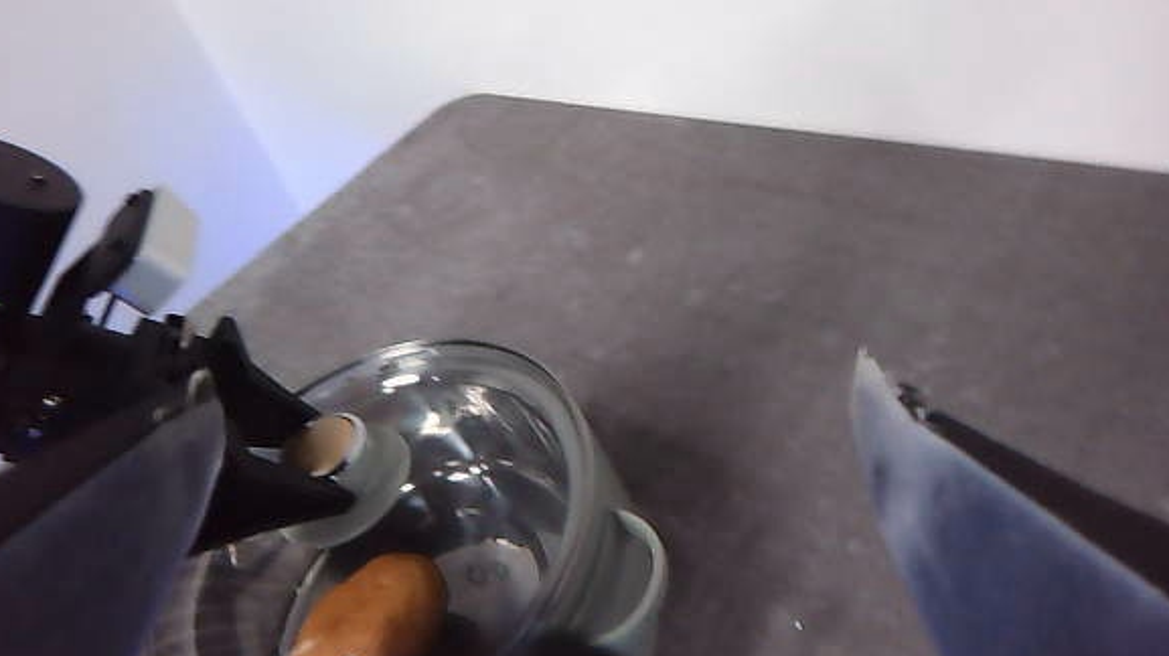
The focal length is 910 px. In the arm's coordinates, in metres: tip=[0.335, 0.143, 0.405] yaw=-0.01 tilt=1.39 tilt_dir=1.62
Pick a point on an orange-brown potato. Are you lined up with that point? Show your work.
Orange-brown potato: at (377, 620)
Going straight down, the gripper lands: below the image
Offset right in the image ≈ -0.162 m
Offset up in the image ≈ 0.180 m
Image right, in the arm's axes = (cos(yaw), sin(yaw)) = (cos(-0.01), sin(-0.01)) = (1.000, -0.010)
Image up, in the arm's axes = (-sin(yaw), cos(yaw)) = (0.010, 1.000)
Move = offset right × image right + offset up × image up = -0.162 × (1.000, -0.010) + 0.180 × (0.010, 1.000) = (-0.160, 0.182) m
Target = tip + move = (0.335, 0.143) + (-0.160, 0.182) = (0.175, 0.325) m
Length of the move = √((-0.160)² + 0.182²) = 0.242 m
Lined up (within 0.02 m)? 0.242 ≥ 0.02, so no
